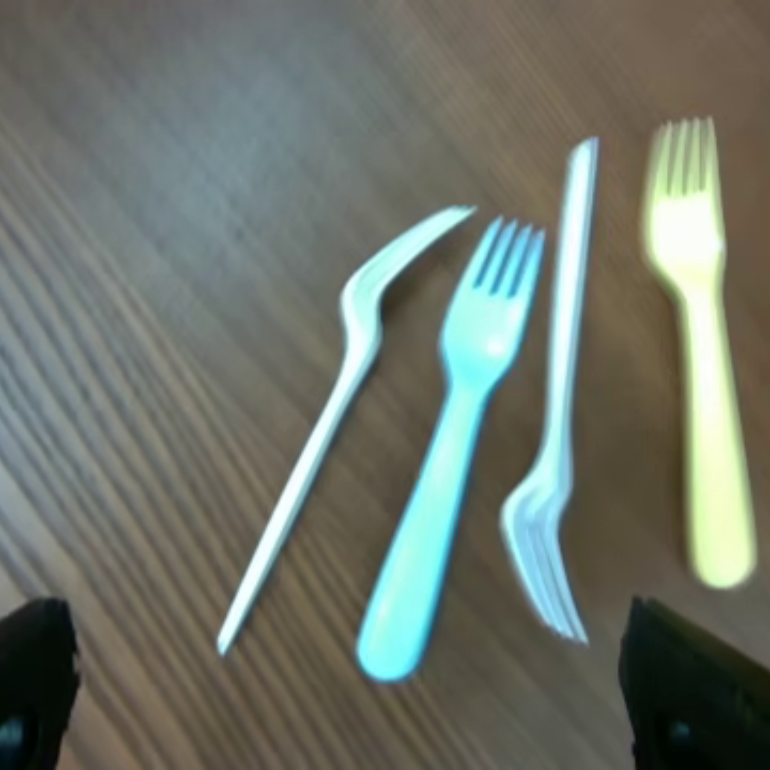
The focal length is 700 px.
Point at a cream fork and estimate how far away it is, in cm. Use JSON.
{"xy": [362, 291], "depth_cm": 23.7}
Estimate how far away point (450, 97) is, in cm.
24.1
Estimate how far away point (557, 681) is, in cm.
24.6
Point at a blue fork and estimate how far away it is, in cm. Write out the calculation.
Pixel: (486, 317)
Edge pixels: (374, 676), (516, 225)
Size in the image = sqrt((516 - 374)**2 + (676 - 225)**2) = 473 px
Physical size ~ 16.4 cm
Distance = focal length * physical size / size in the image = 700 * 16.4 / 473 = 24.3 cm
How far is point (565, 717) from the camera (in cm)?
24.6
